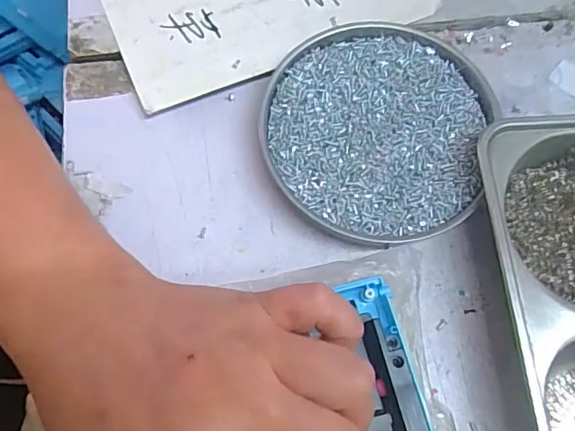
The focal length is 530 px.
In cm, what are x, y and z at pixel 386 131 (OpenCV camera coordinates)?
(5.9, -5.0, 31.2)

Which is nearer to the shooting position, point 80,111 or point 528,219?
point 528,219

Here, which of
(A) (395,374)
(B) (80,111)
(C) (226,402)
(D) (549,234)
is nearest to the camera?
(C) (226,402)

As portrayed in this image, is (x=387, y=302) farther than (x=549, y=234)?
No

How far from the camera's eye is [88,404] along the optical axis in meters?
0.18

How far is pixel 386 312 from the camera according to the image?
25.1 centimetres

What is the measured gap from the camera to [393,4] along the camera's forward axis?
0.35 metres

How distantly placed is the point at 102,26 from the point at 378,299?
0.24 meters

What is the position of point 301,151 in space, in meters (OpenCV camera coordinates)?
(0.008, -0.037, 0.307)

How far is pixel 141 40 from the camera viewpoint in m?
0.34

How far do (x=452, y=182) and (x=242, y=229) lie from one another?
0.12 m

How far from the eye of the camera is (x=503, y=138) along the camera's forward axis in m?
0.28

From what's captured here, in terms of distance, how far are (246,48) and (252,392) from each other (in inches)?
9.01

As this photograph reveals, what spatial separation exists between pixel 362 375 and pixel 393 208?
13.5cm

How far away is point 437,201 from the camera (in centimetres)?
29.3

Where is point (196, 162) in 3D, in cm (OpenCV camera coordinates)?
(-5.5, -3.2, 31.9)

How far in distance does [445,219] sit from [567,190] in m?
0.07

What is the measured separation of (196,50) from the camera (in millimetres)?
333

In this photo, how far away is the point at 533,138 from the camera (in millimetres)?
286

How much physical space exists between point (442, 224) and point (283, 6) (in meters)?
0.18

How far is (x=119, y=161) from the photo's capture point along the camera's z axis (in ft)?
1.04

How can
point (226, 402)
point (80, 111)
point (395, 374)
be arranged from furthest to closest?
1. point (80, 111)
2. point (395, 374)
3. point (226, 402)
